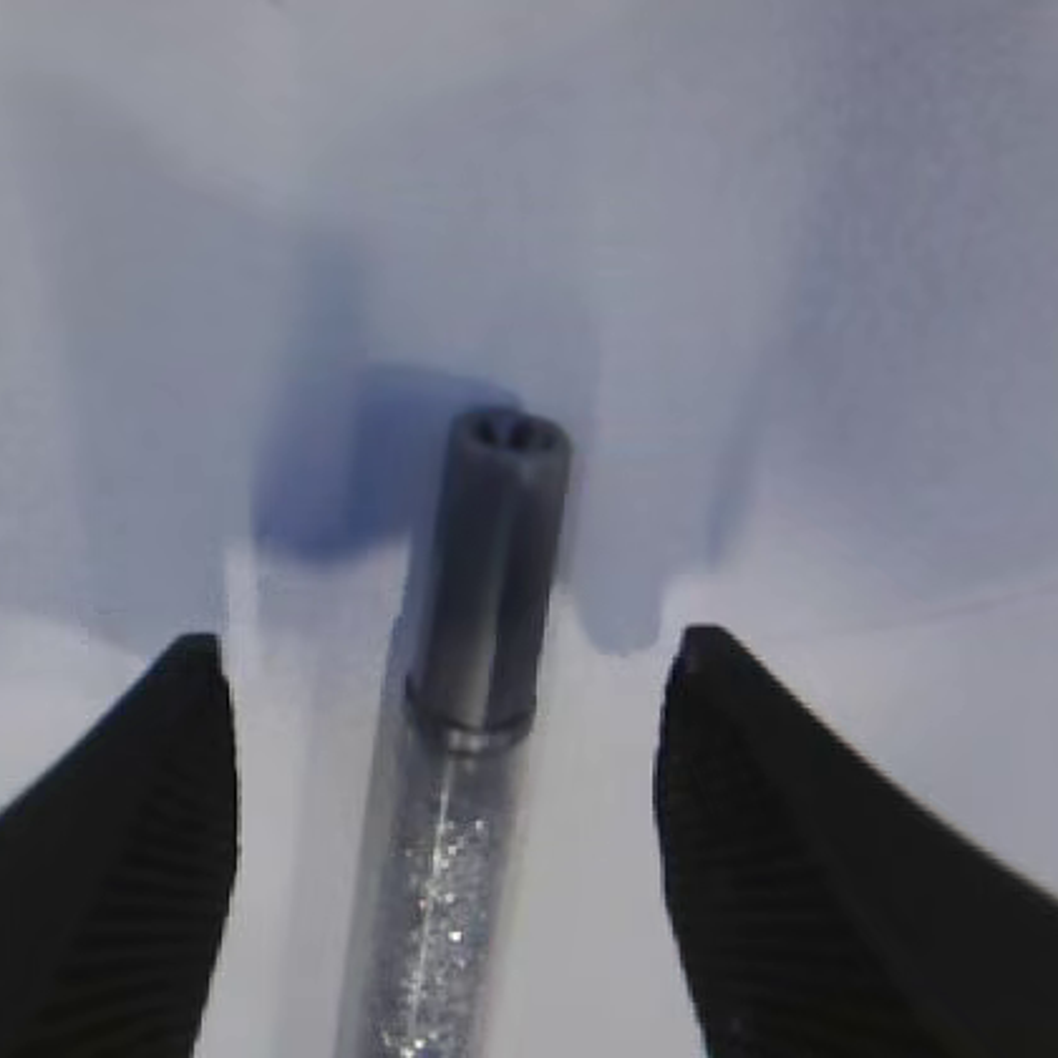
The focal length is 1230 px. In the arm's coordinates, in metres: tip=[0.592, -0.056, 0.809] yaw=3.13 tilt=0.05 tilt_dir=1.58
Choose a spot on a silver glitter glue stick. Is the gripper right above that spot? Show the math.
Silver glitter glue stick: at (444, 787)
Where the gripper would land: (441, 661)
Gap right in the image ≈ 0.000 m
Gap up in the image ≈ -0.015 m
Image right, in the arm's axes = (cos(yaw), sin(yaw)) = (cos(3.13), sin(3.13)) = (-1.000, 0.012)
Image up, in the arm's axes = (-sin(yaw), cos(yaw)) = (-0.012, -1.000)
Move = gap right × image right + gap up × image up = 0.000 × (-1.000, 0.012) + (-0.015) × (-0.012, -1.000) = (0.000, 0.015) m
Target = tip + move = (0.592, -0.056) + (0.000, 0.015) = (0.592, -0.041) m
Length of the move = √(0.000² + 0.015²) = 0.015 m
Lined up (within 0.02 m)? 0.015 < 0.02, so yes
